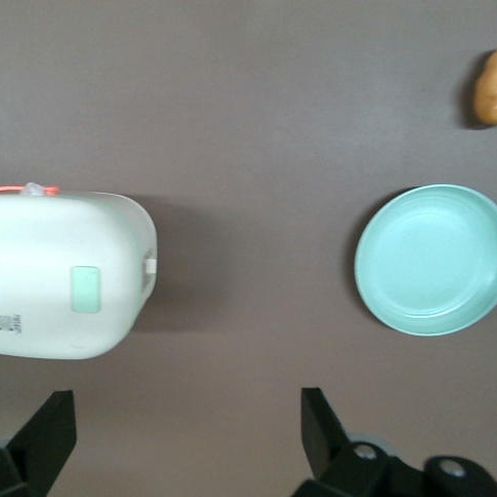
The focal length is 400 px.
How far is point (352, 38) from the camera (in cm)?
48.5
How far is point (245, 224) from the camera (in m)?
0.535
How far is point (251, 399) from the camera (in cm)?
58.2
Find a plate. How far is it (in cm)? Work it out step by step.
Location: (435, 260)
Edges: (435, 184), (435, 335)
Apparent size = 335 - 184 = 151 px
Physical size ≈ 20.0 cm
Depth = focal length · physical size / apparent size = 400 · 20.0 / 151 = 53.0 cm
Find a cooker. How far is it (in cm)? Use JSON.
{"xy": [48, 275], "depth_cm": 36.6}
